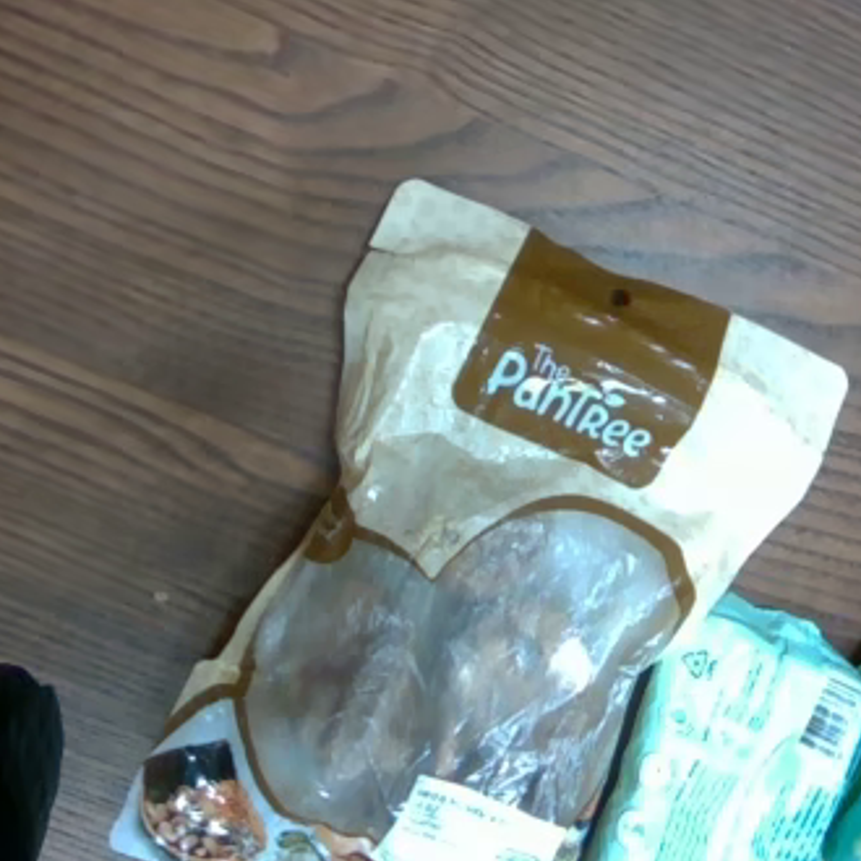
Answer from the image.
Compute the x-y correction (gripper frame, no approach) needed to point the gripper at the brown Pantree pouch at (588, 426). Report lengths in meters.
0.039 right and 0.041 down

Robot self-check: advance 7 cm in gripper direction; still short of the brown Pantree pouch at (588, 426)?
yes

